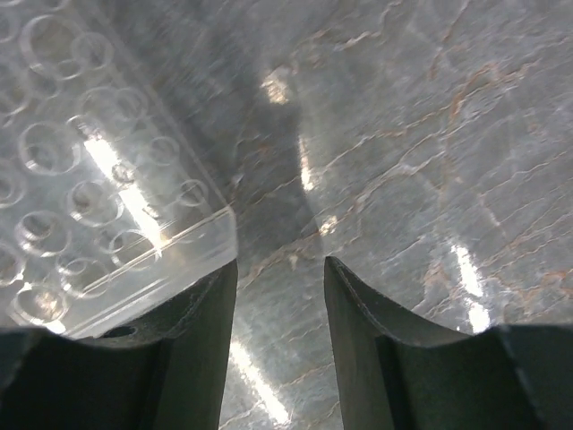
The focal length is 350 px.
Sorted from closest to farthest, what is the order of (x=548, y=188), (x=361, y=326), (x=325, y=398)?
(x=361, y=326) < (x=548, y=188) < (x=325, y=398)

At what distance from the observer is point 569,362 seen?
0.108 feet

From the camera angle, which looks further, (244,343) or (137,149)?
(244,343)

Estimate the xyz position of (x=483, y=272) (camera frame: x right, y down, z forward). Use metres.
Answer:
(0.104, 0.030, 0.182)

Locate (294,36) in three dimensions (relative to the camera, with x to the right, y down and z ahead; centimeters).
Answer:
(0.3, -6.4, 12.5)

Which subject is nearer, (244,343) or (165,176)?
(165,176)

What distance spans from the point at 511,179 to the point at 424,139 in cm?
5.1

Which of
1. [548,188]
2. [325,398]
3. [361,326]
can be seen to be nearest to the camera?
[361,326]

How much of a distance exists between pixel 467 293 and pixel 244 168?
0.136 meters

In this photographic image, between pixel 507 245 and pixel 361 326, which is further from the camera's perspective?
pixel 507 245

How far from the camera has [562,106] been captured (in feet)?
0.497

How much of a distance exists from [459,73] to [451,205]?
0.191 ft

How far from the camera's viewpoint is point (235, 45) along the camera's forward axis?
12.3 cm

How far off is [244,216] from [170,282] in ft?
0.150

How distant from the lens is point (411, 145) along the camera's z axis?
0.148m

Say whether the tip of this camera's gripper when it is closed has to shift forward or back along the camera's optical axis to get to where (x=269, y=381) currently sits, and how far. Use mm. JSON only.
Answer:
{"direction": "forward", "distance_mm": 39}

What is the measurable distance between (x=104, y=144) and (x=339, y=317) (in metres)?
0.104

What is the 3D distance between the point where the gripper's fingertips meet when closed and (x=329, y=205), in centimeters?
3.3

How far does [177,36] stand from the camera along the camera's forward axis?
0.391 ft

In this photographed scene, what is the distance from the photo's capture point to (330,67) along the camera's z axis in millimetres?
131

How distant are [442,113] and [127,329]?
13.9 centimetres

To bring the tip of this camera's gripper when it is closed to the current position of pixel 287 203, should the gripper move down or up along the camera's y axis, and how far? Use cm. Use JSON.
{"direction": "up", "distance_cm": 2.6}

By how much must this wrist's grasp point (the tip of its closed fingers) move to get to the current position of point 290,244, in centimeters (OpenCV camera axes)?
(0.5, -0.8, 0.8)

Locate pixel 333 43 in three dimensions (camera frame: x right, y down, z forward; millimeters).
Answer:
(18, -63, 128)

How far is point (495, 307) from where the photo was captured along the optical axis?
193mm

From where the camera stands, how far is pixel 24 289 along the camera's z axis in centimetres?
14.6

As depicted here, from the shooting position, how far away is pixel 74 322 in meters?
0.156
